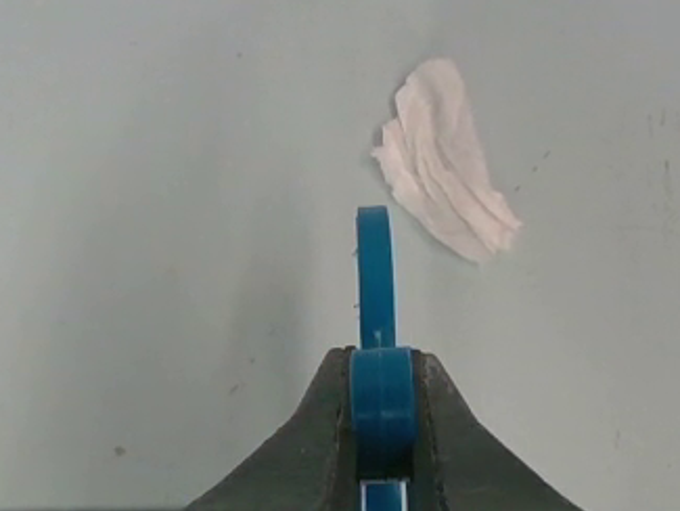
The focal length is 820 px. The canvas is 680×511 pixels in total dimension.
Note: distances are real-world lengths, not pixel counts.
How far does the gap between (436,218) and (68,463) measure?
208 millimetres

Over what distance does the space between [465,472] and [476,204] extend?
33.2 centimetres

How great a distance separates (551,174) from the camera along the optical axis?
42.6 centimetres

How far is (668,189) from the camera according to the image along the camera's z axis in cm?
42.3

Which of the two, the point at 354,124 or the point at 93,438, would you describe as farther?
the point at 354,124

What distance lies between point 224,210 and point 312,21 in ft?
0.412

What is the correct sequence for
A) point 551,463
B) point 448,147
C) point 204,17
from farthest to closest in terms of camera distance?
1. point 204,17
2. point 448,147
3. point 551,463

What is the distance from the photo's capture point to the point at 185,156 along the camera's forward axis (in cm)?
42.7

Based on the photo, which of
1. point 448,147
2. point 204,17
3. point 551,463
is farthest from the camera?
point 204,17

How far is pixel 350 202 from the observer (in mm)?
417

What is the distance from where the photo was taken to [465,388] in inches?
14.99

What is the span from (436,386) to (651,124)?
1.191 feet

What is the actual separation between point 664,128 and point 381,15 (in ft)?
0.557

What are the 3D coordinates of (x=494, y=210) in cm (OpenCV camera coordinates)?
(7.7, -2.3, 40.8)

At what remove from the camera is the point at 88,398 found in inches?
14.88

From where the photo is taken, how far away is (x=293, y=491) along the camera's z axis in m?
0.085

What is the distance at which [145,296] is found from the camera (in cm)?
39.7

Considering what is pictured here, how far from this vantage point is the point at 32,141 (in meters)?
0.429

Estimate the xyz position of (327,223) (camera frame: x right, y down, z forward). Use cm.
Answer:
(-0.7, -1.7, 41.3)

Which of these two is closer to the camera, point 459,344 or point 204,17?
point 459,344

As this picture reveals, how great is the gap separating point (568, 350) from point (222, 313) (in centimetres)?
16.7

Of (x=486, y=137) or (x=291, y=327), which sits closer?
(x=291, y=327)

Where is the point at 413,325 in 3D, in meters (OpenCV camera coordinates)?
(0.035, 0.033, 0.393)
